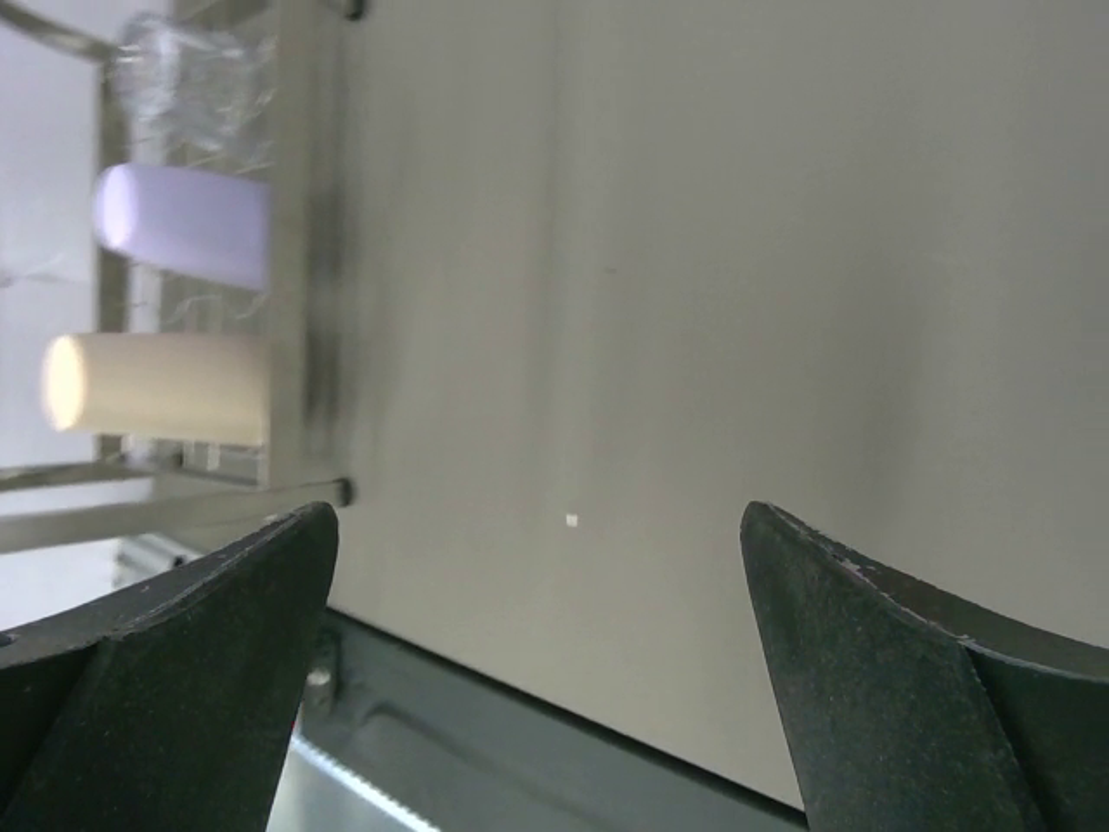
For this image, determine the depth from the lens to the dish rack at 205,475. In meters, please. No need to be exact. 0.67 meters
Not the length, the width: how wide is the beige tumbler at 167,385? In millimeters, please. 68 millimeters
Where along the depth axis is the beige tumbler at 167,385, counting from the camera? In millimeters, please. 433 millimeters
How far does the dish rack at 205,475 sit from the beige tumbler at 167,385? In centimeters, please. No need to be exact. 26 centimeters
